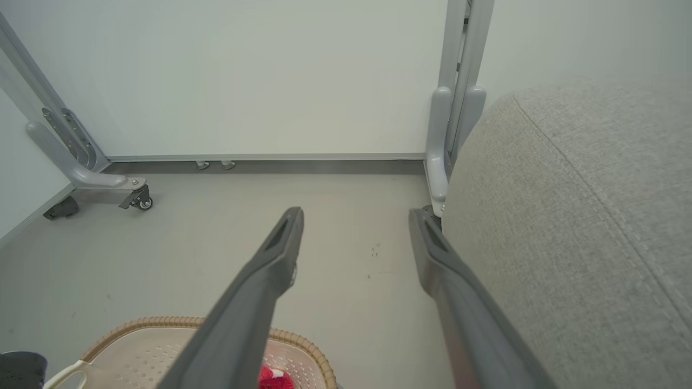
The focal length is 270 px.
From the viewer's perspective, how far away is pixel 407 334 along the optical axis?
414 millimetres

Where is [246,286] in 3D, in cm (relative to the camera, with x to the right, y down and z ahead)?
(-2.8, 2.6, 7.4)

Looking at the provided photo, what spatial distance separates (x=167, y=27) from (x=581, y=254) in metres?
0.730

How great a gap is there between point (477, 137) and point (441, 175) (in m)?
0.274

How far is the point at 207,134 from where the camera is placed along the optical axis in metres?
0.688

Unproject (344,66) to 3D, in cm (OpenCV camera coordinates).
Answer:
(-0.1, -26.0, 54.2)

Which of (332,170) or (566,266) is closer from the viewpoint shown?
(566,266)

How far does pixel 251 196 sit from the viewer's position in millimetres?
700

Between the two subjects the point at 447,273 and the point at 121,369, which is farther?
the point at 121,369

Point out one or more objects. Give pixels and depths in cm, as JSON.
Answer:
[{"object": "seat", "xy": [583, 215], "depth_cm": 16.0}]

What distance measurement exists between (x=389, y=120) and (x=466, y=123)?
0.166m

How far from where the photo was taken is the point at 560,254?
6.34 inches

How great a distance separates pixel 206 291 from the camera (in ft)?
1.655

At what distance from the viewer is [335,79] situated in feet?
1.836

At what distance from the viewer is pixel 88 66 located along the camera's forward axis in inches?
23.44

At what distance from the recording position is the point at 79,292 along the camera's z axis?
527 mm

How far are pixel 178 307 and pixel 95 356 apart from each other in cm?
20.6

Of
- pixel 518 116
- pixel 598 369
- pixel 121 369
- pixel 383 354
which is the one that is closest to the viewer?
pixel 598 369
